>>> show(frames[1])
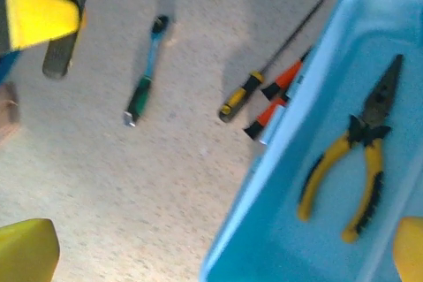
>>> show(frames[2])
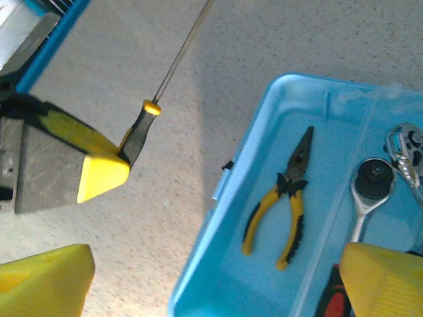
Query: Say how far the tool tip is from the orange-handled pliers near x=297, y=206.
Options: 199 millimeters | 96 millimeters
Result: 199 millimeters
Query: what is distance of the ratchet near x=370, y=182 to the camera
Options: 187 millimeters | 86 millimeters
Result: 187 millimeters
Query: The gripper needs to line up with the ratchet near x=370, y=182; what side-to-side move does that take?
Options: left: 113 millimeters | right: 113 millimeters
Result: right: 113 millimeters
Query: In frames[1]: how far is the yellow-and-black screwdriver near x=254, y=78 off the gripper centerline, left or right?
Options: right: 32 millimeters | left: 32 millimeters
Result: right: 32 millimeters
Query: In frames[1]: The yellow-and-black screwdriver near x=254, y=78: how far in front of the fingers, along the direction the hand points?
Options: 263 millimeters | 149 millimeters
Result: 263 millimeters
